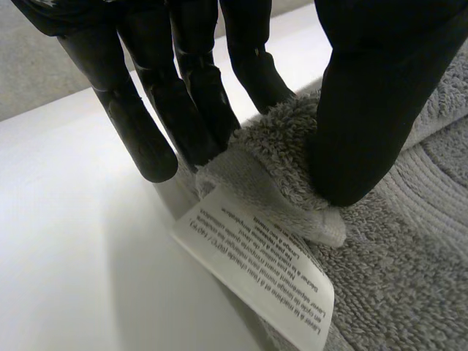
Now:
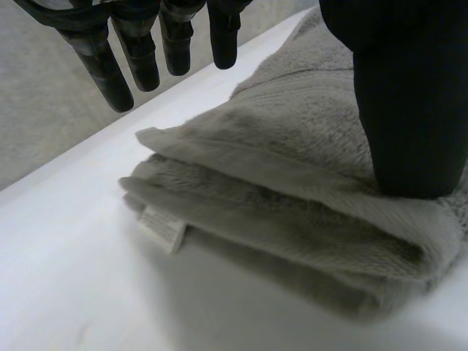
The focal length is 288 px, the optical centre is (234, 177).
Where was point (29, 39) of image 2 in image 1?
out of view
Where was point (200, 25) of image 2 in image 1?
out of view
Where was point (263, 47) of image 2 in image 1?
out of view
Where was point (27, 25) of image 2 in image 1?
out of view
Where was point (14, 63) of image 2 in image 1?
out of view
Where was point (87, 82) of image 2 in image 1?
out of view
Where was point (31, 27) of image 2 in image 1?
out of view
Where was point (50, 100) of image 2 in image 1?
out of view
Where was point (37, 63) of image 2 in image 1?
out of view
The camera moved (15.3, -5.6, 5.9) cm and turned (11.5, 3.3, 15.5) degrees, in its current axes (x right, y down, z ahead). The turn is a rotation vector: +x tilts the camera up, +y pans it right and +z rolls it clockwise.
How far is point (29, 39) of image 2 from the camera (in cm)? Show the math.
In image 1: out of view, so can't triangulate
Estimated depth ~ 49.9 cm
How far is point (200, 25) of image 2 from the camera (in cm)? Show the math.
In image 1: out of view, so can't triangulate
Estimated depth ~ 68.1 cm
